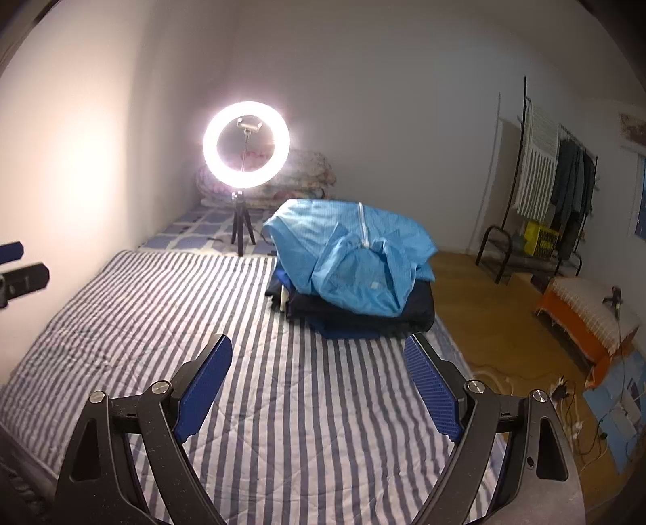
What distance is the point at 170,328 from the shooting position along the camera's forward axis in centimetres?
49.8

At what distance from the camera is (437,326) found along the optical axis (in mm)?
650

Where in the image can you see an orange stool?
(585, 318)

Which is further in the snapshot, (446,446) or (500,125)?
(500,125)

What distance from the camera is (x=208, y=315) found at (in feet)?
1.85

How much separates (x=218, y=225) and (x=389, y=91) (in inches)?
61.72

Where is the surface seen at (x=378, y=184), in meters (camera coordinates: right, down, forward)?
(0.468, -0.649, 1.838)

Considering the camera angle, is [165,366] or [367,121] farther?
[367,121]

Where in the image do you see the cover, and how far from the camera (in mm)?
[201, 323], 536 mm

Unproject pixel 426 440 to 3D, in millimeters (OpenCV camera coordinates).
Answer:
(182, 294, 319)

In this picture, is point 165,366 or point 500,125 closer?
point 165,366

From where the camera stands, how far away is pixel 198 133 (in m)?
1.35

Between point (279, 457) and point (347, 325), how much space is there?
13.61 inches

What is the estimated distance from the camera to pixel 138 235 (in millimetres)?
898

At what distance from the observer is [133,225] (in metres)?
0.85

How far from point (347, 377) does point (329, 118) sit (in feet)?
5.75

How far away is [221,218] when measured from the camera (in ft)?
4.07

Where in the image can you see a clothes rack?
(561, 194)

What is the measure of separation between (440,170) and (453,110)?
0.54 m

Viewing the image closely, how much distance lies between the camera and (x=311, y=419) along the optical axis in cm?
36.2
